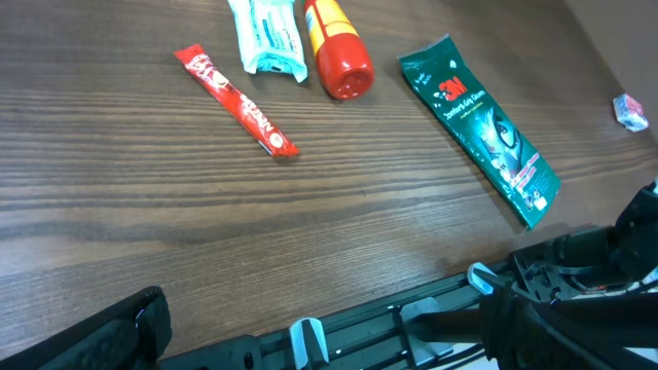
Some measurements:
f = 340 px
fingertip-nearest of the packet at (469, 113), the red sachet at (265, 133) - The red sachet
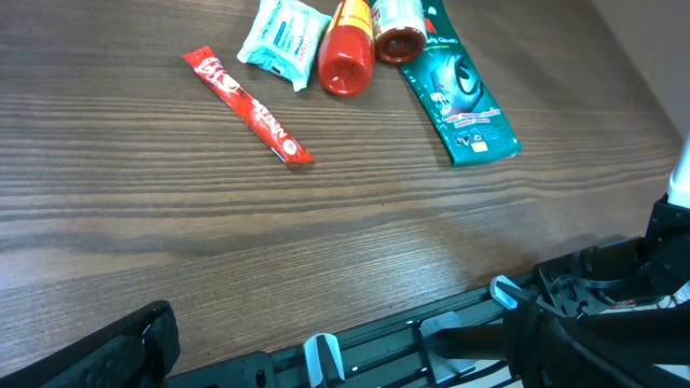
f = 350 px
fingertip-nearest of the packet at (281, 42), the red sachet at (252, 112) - The red sachet
